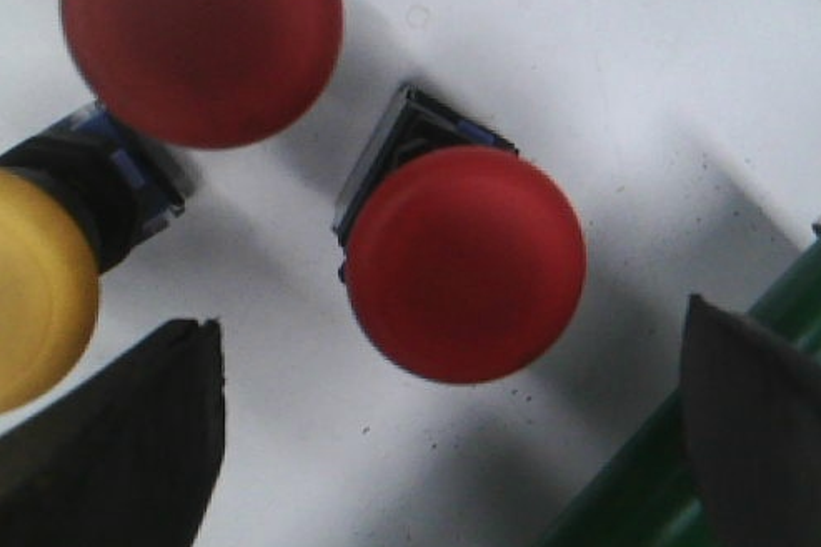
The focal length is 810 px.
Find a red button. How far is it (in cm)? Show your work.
Location: (205, 17)
Opposite edges: (62, 9), (340, 9)
Span in the image = 340 − 62 = 278 px
True span ≈ 3.8 cm
Depth = focal length × true span / span in the image = 810 × 3.8 / 278 = 11.1 cm
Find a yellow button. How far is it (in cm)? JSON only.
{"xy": [9, 277], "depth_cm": 11.7}
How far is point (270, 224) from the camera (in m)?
0.198
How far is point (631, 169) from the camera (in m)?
0.209
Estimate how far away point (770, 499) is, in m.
0.095
